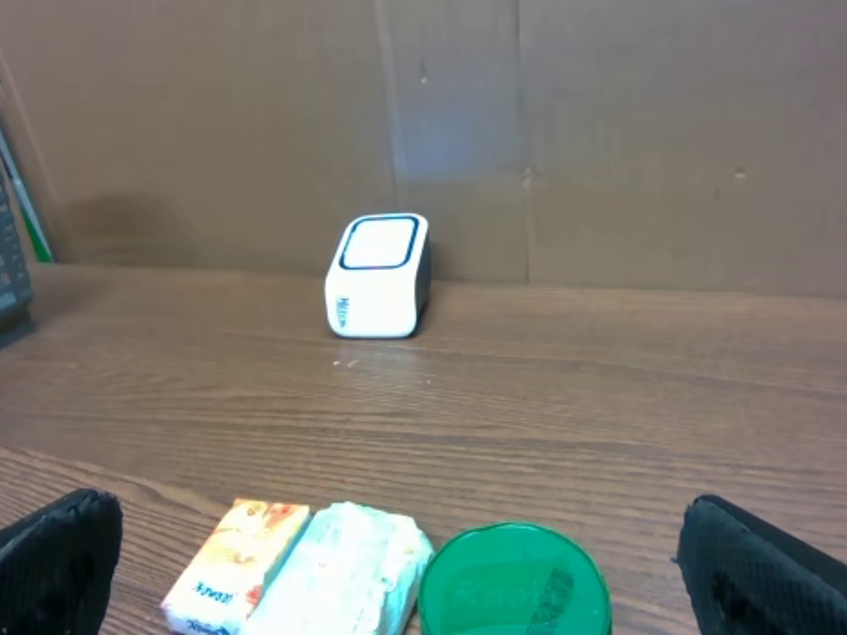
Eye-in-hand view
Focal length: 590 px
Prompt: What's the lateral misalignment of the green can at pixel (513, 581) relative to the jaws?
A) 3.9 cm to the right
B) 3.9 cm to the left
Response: A) 3.9 cm to the right

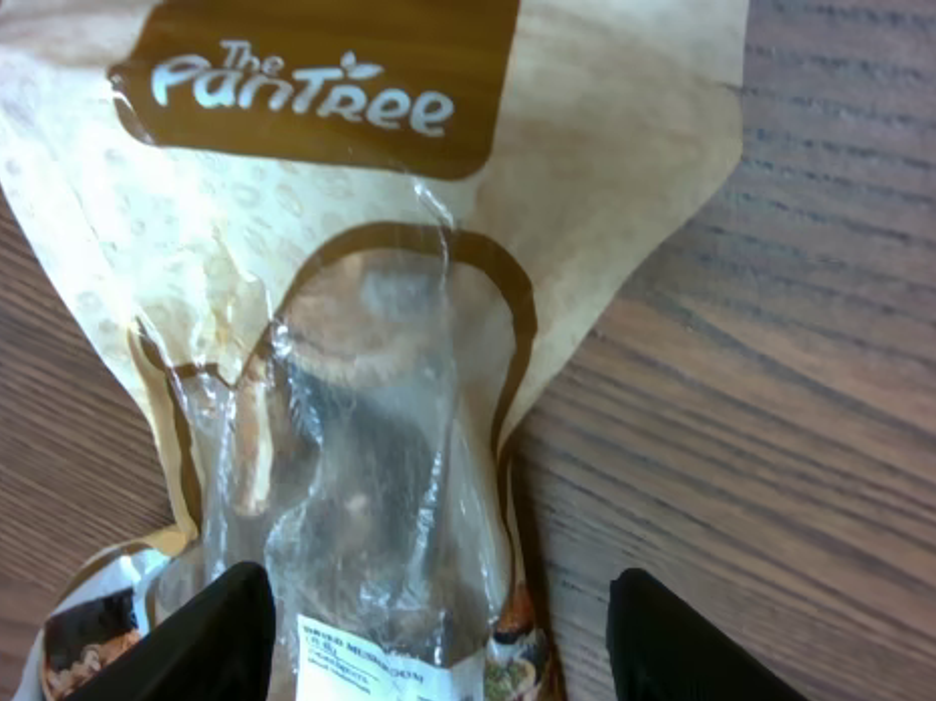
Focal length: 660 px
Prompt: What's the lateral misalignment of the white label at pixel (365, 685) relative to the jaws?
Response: 1.9 cm to the left

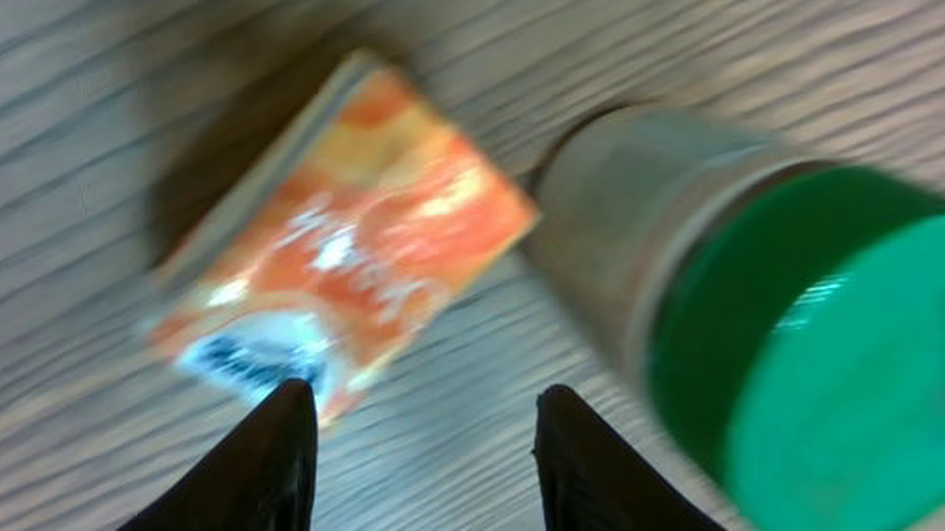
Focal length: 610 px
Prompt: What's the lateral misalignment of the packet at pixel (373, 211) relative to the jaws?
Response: 1.2 cm to the left

